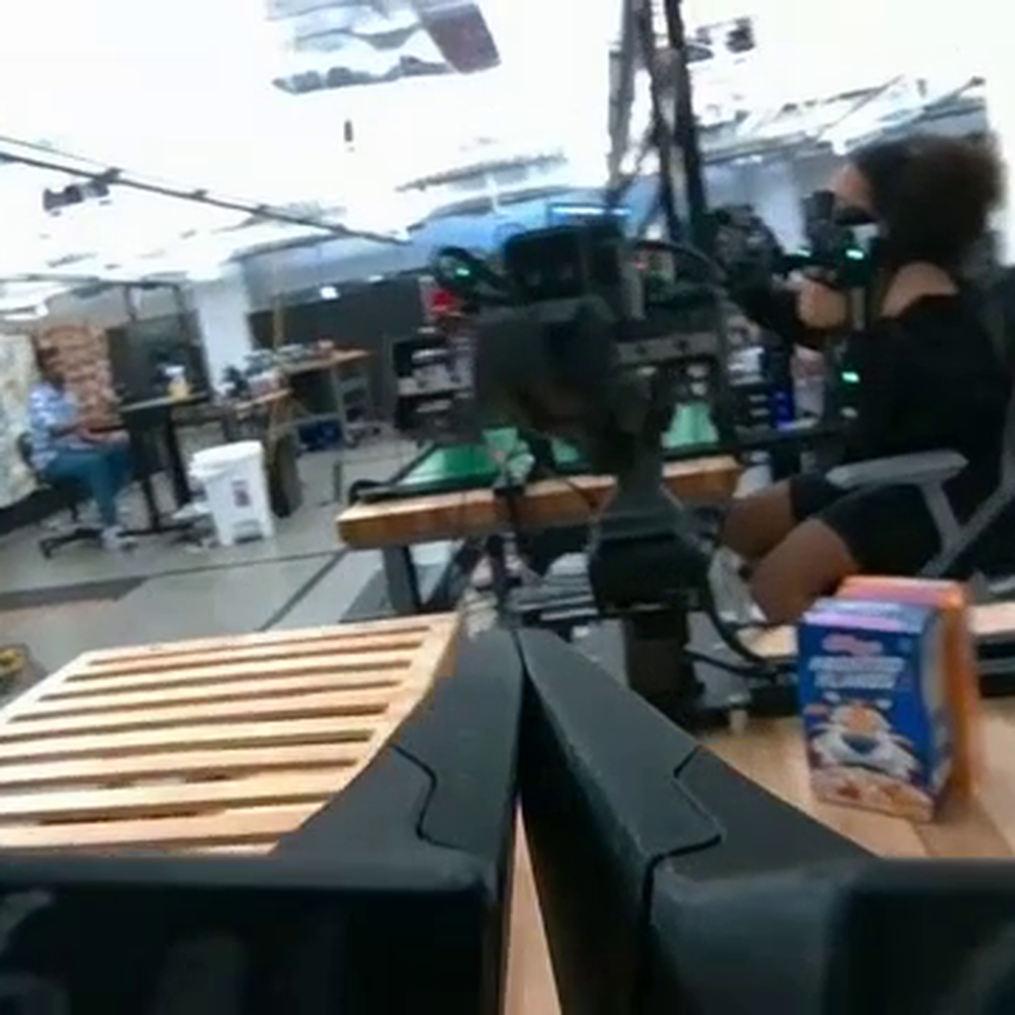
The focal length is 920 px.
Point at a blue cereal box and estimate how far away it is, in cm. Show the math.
Position in the image: (869, 644)
Endpoints: (875, 601), (875, 807)
Apparent size = 807 - 601 = 206 px
Physical size ≈ 13.0 cm
Distance = focal length * physical size / apparent size = 920 * 13.0 / 206 = 58.1 cm
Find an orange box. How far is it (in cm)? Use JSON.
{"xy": [900, 590], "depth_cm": 56.3}
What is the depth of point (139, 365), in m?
5.647
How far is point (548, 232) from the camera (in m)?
0.498
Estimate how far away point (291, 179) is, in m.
5.252
